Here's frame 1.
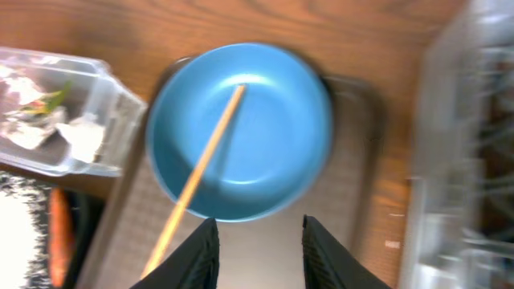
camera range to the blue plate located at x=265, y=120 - 13 inches
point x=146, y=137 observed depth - 14 inches
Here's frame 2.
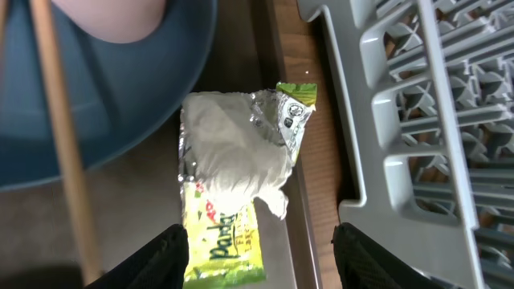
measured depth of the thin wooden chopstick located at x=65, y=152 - 4 inches
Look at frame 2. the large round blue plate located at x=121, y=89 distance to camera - 7 inches
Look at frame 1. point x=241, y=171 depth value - 12 inches
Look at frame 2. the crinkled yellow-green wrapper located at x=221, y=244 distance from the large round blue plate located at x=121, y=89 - 5 inches
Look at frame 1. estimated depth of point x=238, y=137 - 13 inches
